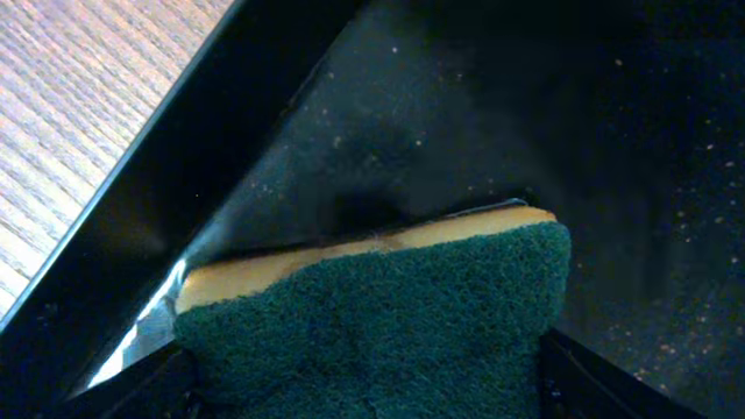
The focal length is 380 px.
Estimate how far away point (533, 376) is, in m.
0.084
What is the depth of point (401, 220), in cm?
10.6
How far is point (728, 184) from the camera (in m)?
0.112
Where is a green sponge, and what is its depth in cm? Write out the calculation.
Pixel: (389, 335)
Endpoints: (176, 322), (554, 319)
Span in pixels = sqrt((554 - 176)^2 + (322 - 319)^2) = 378 px
Actual span: about 8.0 cm
Distance from the camera = focal length * actual span / span in pixels = 380 * 8.0 / 378 = 8.0 cm
